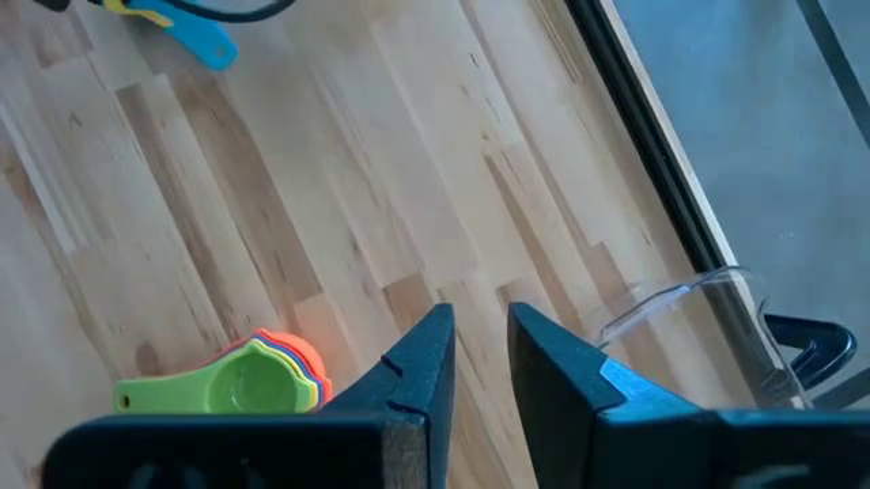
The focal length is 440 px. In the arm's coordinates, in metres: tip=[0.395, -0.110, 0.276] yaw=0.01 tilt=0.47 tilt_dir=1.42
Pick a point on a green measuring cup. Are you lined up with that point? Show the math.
Green measuring cup: at (249, 382)
Spot straight below the gripper: (429, 299)
Offset right in the picture ≈ -0.138 m
Offset up in the picture ≈ -0.063 m
Picture right, in the arm's axes = (cos(yaw), sin(yaw)) = (cos(0.01), sin(0.01)) = (1.000, 0.010)
Picture up, in the arm's axes = (-sin(yaw), cos(yaw)) = (-0.010, 1.000)
Move = offset right × picture right + offset up × picture up = -0.138 × (1.000, 0.010) + (-0.063) × (-0.010, 1.000) = (-0.137, -0.064) m
Goal = tip + move = (0.395, -0.110) + (-0.137, -0.064) = (0.258, -0.174) m
Length of the move = √((-0.137)² + (-0.064)²) = 0.151 m
Lined up (within 0.02 m)? 0.151 ≥ 0.02, so no
